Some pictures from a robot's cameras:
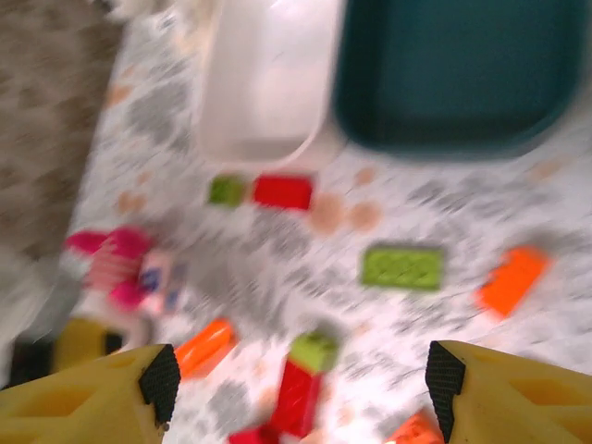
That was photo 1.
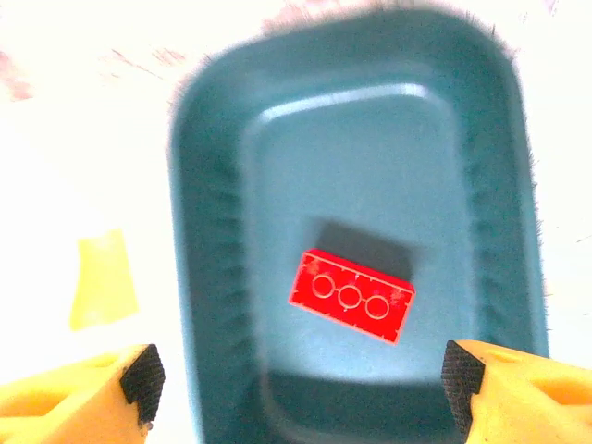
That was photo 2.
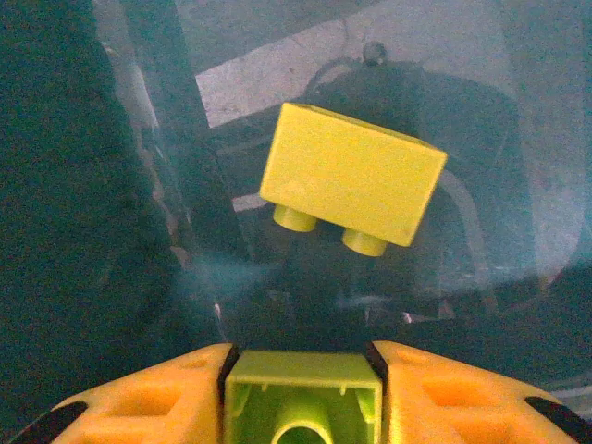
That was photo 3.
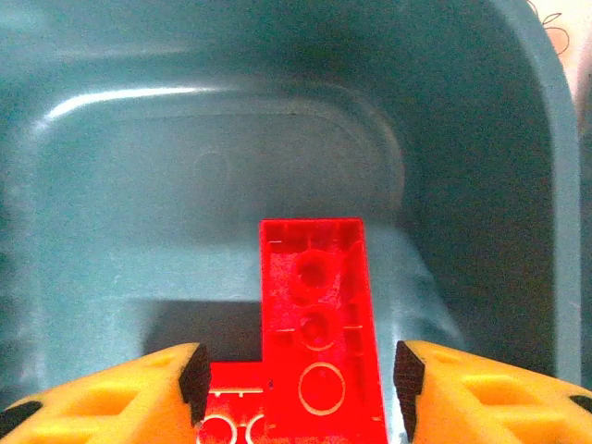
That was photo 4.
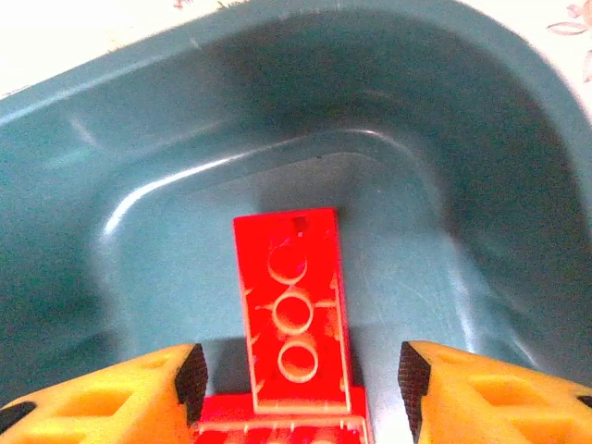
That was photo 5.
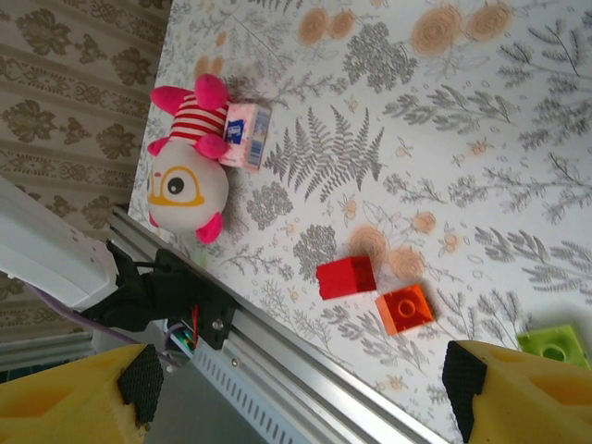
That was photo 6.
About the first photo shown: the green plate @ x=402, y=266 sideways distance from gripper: Right by 8 cm.
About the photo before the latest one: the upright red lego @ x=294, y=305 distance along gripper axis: 2 cm.
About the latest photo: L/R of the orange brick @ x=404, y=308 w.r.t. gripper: Right.
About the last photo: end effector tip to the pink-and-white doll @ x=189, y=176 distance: 36 cm.
